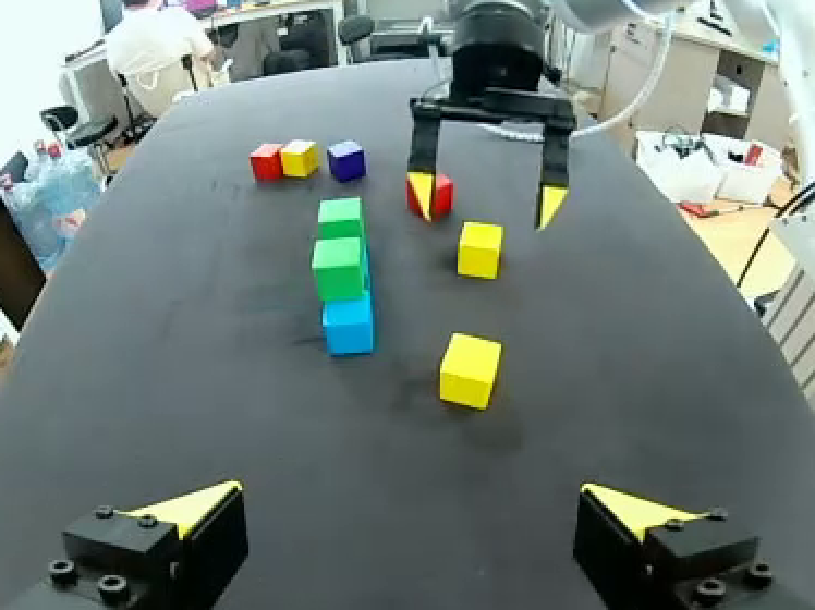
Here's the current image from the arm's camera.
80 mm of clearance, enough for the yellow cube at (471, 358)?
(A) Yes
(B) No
(A) Yes
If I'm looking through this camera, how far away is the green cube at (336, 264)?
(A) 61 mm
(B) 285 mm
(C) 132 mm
(B) 285 mm
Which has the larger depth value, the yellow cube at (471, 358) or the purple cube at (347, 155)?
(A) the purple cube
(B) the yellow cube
(A) the purple cube
